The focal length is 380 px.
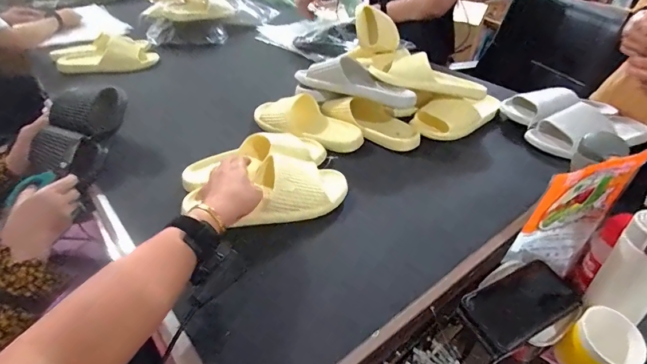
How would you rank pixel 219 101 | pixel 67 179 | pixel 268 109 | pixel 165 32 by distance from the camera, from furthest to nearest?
1. pixel 219 101
2. pixel 165 32
3. pixel 268 109
4. pixel 67 179

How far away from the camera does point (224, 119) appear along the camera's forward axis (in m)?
1.512

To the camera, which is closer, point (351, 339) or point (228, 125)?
point (351, 339)

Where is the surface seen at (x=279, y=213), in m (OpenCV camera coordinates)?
(-0.065, 0.047, 0.564)

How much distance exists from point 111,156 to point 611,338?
0.795 m

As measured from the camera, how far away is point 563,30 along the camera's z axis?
1210 mm

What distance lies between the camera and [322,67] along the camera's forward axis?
0.789 meters

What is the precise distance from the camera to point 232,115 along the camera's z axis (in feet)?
4.928

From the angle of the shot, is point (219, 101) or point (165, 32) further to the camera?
point (219, 101)

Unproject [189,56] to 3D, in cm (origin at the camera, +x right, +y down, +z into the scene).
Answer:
(-45.7, -42.8, 130.5)

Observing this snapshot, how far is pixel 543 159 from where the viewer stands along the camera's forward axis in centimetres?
72.0

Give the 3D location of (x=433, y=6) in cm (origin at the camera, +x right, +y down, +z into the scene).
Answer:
(36.7, -58.7, 128.1)

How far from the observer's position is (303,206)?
0.572 meters

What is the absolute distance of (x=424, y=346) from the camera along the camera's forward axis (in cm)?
49.1

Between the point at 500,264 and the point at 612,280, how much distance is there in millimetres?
130

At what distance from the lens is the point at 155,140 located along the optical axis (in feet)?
4.493

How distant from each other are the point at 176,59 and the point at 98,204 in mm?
814

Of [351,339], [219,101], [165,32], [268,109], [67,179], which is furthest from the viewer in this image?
[219,101]

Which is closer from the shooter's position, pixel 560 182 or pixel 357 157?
pixel 560 182

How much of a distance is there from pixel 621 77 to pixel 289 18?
105.2cm

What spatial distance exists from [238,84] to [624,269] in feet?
4.194

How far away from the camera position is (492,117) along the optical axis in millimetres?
831

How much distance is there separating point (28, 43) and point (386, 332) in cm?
150.1
